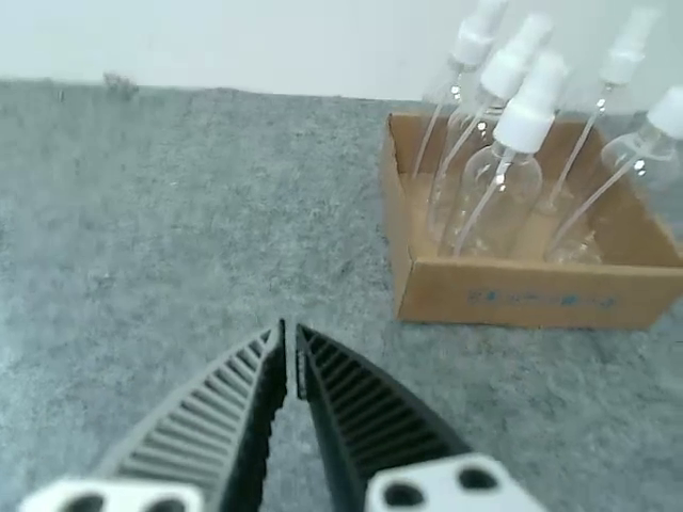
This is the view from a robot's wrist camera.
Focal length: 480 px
Please report the distance between the lens and pixel [620, 92].
=> Somewhere near 30.1 centimeters.
Pixel [142, 331] vs pixel [501, 127]: is the first one nearer the camera? (yes/no)
=> no
what is distance of pixel [602, 284] to the camera
=> Maybe 25.8 centimeters.
How much larger is the depth of pixel [338, 139] than that of the box at [534, 300]?
=> Just about 16.3 centimeters.
